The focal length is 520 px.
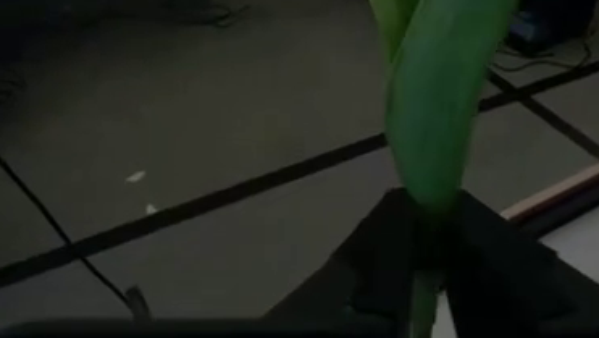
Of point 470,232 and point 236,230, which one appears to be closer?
point 470,232

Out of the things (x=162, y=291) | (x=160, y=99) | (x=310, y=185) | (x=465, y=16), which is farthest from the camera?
(x=160, y=99)

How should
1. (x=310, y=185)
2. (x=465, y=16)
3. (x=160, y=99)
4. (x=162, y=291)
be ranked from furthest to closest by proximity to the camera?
1. (x=160, y=99)
2. (x=310, y=185)
3. (x=162, y=291)
4. (x=465, y=16)

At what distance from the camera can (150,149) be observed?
1.880 m

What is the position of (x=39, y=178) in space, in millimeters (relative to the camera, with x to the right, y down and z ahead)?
(-806, 25, 1796)

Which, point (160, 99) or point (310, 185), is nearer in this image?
point (310, 185)

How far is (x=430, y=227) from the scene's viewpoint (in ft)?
0.301

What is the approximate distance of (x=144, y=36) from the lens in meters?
2.533

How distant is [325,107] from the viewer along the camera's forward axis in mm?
2018

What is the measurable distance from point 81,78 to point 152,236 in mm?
1004

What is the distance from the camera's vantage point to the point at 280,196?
5.458ft

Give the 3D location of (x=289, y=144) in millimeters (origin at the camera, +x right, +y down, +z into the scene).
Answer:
(-28, -86, 1861)

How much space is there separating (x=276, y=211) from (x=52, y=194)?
27.29 inches

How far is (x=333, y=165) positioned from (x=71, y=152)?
2.882 ft

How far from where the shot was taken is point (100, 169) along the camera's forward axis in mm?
1821

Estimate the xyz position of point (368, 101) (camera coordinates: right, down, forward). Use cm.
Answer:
(27.6, -26.8, 204.4)

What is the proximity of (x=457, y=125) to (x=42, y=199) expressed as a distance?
1.821m

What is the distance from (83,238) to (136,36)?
1.257 meters

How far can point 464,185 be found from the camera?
166.9 centimetres

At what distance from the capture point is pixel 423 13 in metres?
0.079

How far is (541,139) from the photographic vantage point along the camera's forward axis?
71.65 inches

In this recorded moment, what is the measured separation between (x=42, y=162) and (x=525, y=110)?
68.52 inches

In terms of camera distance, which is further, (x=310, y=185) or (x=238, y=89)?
(x=238, y=89)
